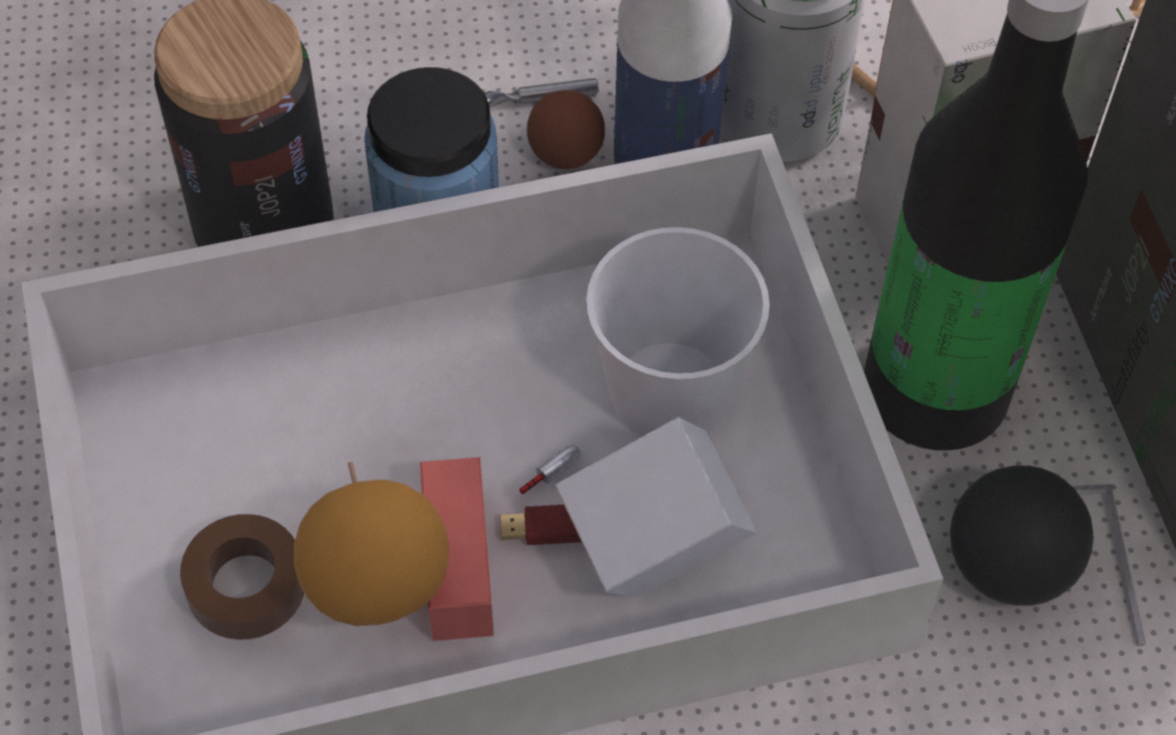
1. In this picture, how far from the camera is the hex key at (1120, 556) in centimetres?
Approximately 100.9 cm.
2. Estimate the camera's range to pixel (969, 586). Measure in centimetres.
Approximately 100.5 cm.
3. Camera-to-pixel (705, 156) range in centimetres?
Approximately 104.8 cm.
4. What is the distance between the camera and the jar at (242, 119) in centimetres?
Approximately 98.8 cm.
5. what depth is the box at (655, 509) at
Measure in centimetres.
Approximately 94.5 cm.
